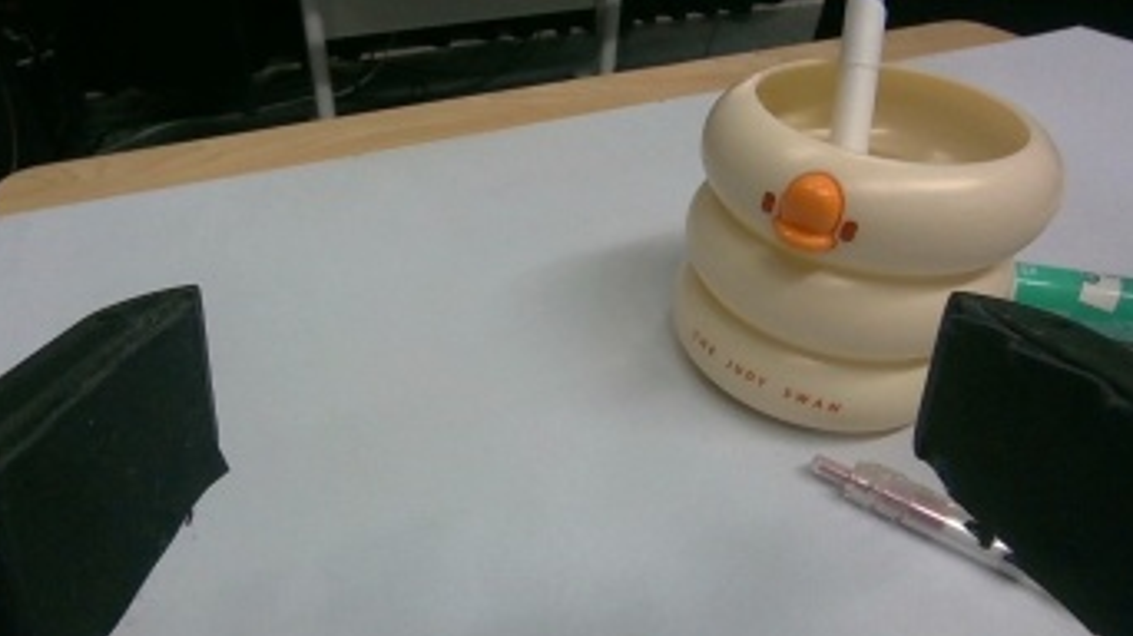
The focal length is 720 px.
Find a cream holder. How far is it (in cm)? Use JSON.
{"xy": [839, 236], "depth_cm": 19.3}
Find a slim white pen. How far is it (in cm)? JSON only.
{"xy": [866, 14], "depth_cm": 23.4}
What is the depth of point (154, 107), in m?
1.768
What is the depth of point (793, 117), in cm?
25.8
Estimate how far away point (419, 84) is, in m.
2.016
